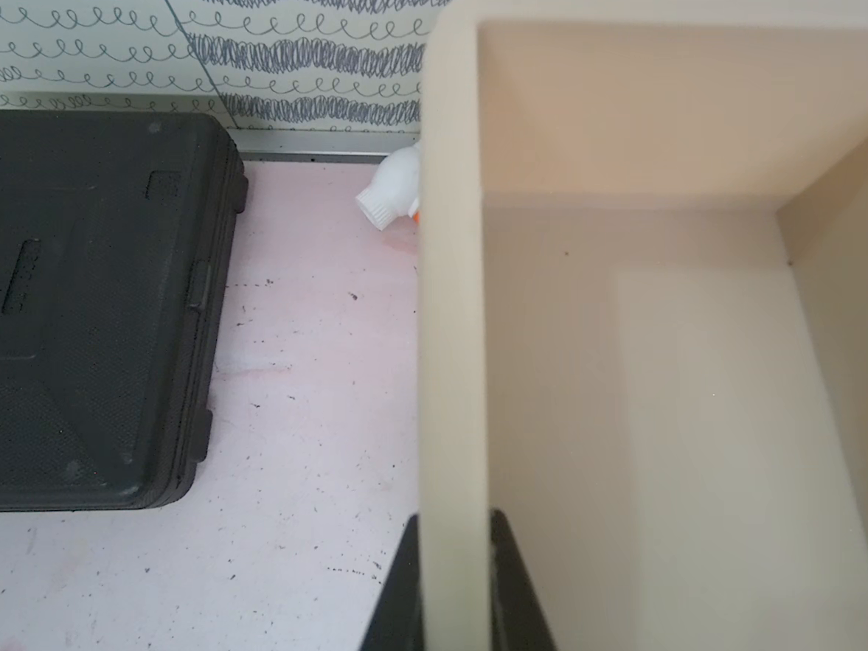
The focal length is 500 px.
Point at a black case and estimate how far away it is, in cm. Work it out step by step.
Pixel: (29, 391)
Opposite edges: (11, 510), (16, 111)
Size in pixels = sqrt((16 - 11)^2 + (510 - 111)^2) = 399 px
Physical size: about 23.2 cm
Depth = focal length * physical size / size in pixels = 500 * 23.2 / 399 = 29.1 cm
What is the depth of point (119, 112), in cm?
33.1
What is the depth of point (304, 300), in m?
0.356
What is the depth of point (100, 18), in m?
0.326
